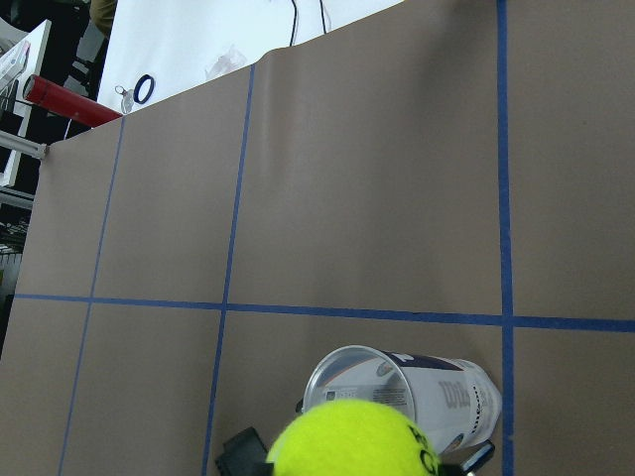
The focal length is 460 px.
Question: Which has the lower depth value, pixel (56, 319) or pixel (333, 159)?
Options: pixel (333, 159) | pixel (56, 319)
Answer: pixel (333, 159)

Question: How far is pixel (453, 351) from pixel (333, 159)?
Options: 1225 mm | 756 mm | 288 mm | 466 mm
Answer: 288 mm

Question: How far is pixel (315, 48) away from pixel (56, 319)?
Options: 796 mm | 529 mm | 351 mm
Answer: 796 mm

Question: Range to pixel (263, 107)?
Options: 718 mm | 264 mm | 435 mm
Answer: 718 mm

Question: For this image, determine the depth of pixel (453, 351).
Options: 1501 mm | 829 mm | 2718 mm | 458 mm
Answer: 458 mm

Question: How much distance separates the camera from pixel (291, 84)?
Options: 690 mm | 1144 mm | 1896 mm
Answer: 690 mm

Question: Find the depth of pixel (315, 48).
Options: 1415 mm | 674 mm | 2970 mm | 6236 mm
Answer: 674 mm

